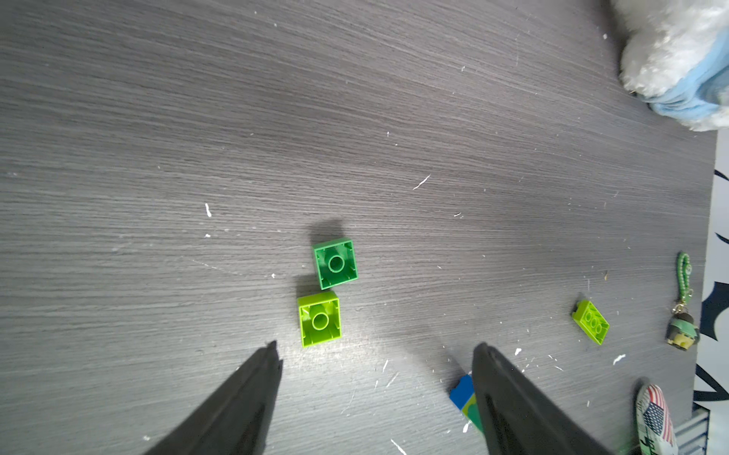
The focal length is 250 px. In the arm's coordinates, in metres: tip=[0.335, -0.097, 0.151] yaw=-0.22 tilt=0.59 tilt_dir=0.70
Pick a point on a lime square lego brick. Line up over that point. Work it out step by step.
Lime square lego brick: pixel (320, 321)
Spot straight below the gripper: (311, 280)
Offset right in the image ≈ 0.003 m
Offset up in the image ≈ -0.029 m
Image right, in the arm's axes = (cos(yaw), sin(yaw)) = (cos(-0.22), sin(-0.22)) = (0.976, -0.218)
Image up, in the arm's axes = (-sin(yaw), cos(yaw)) = (0.218, 0.976)
Move = offset right * image right + offset up * image up = 0.003 * (0.976, -0.218) + (-0.029) * (0.218, 0.976) = (-0.003, -0.029) m
Target = tip + move = (0.335, -0.097) + (-0.003, -0.029) = (0.332, -0.126) m
Distance to move = sqrt((-0.003)^2 + (-0.029)^2) = 0.029 m
Lined up to begin with (within 0.02 m)? 0.029 >= 0.02, so no
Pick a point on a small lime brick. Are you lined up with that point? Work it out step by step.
Small lime brick: pixel (588, 318)
Spot straight below the gripper: (311, 280)
Offset right in the image ≈ 0.374 m
Offset up in the image ≈ -0.083 m
Image right, in the arm's axes = (cos(yaw), sin(yaw)) = (cos(-0.22), sin(-0.22)) = (0.976, -0.218)
Image up, in the arm's axes = (-sin(yaw), cos(yaw)) = (0.218, 0.976)
Move = offset right * image right + offset up * image up = 0.374 * (0.976, -0.218) + (-0.083) * (0.218, 0.976) = (0.347, -0.163) m
Target = tip + move = (0.335, -0.097) + (0.347, -0.163) = (0.682, -0.260) m
Distance to move = sqrt(0.347^2 + (-0.163)^2) = 0.383 m
Lined up (within 0.02 m)? 0.383 >= 0.02, so no
